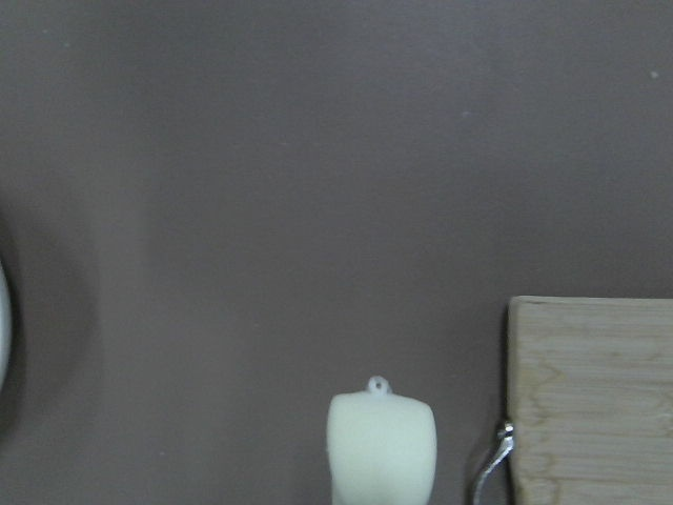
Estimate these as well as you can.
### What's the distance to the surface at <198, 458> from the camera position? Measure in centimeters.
26.5

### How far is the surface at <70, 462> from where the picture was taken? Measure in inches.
10.6

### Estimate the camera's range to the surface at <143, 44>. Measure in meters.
0.263

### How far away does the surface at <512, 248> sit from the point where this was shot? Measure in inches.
9.9

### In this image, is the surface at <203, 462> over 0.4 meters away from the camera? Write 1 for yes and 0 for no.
0

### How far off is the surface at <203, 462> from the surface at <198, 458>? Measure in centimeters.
0.4

